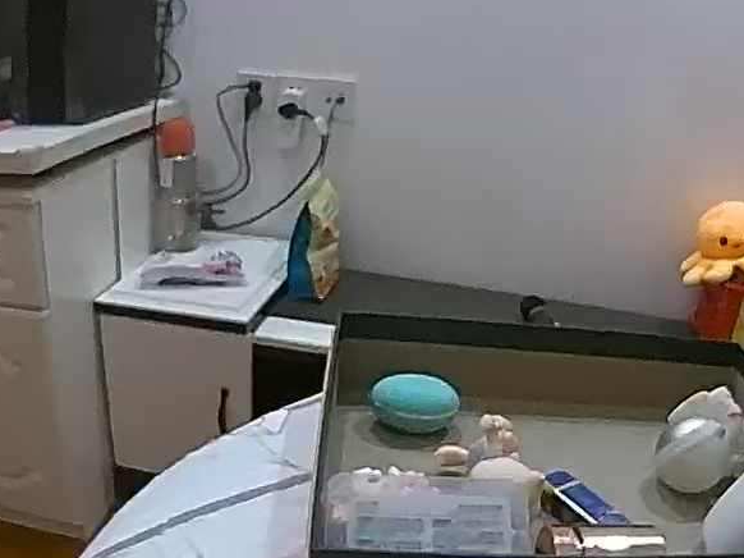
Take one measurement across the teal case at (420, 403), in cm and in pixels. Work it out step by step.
Actual size ≈ 5.2 cm
Edges: (370, 403), (459, 403)
Apparent size = 459 - 370 = 89 px
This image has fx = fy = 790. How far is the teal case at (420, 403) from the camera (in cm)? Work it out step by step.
Depth = focal length · actual size / apparent size = 790 · 5.2 / 89 = 46.2 cm
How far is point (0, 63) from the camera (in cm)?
131.6
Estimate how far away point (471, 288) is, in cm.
156.9
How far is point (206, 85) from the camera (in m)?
1.443
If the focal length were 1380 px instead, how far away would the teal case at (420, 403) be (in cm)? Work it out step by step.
Depth = focal length · actual size / apparent size = 1380 · 5.2 / 89 = 80.6 cm
